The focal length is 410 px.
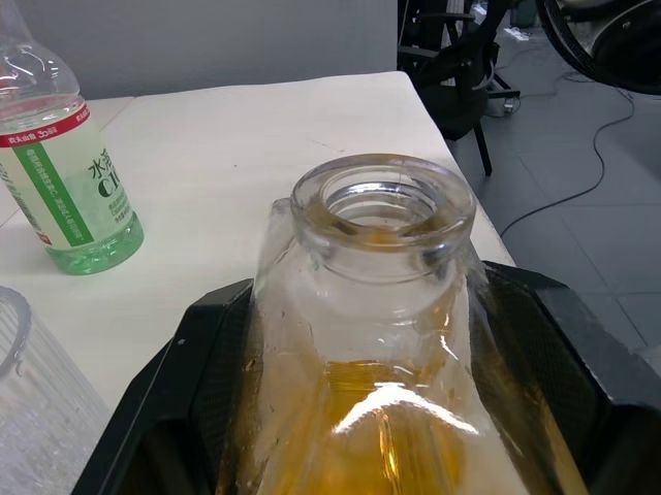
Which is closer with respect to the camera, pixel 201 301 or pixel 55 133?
pixel 201 301

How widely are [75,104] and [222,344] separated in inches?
9.43

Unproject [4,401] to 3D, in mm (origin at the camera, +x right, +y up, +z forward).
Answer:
(-81, -38, 100)

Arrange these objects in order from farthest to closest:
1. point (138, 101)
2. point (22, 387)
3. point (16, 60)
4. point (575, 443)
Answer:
point (138, 101) > point (16, 60) > point (22, 387) > point (575, 443)

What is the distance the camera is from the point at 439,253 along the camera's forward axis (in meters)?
0.08

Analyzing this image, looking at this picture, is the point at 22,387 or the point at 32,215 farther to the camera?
the point at 32,215

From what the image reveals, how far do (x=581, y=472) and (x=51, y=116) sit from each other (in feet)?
0.91

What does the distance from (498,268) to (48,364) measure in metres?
0.12

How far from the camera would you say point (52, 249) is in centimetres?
26.3

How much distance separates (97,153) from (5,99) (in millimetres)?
52

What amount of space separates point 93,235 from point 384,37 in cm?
49.6

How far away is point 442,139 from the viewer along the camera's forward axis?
396 mm

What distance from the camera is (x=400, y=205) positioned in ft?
0.29

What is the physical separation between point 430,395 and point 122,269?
261 millimetres

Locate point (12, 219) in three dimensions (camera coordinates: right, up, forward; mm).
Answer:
(-267, 24, 336)

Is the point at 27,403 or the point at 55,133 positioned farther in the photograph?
the point at 55,133

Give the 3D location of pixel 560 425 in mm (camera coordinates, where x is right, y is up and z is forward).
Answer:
(36, -28, 64)

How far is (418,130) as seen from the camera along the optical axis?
1.370 feet

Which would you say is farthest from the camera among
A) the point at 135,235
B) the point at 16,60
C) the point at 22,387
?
the point at 135,235

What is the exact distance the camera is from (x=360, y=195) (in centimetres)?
9.0

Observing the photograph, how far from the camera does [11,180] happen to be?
0.23m

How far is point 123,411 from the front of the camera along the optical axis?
6.2cm

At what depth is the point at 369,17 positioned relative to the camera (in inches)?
22.37
